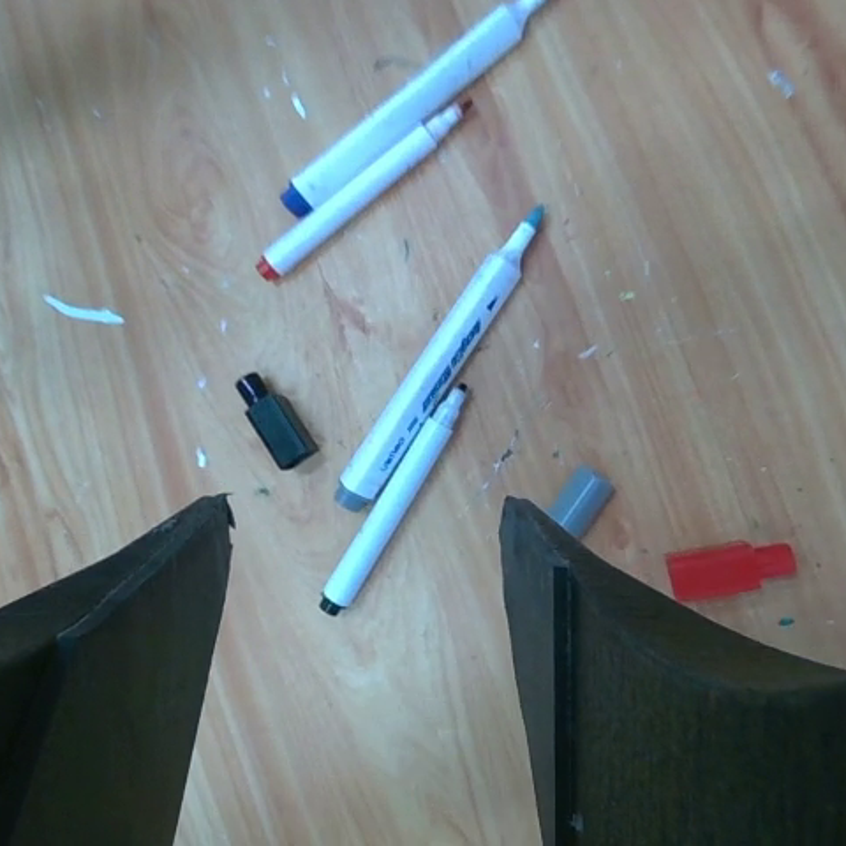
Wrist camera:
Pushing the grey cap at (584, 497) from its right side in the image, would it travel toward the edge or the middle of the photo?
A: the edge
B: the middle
B
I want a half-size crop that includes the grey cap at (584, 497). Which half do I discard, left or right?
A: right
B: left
B
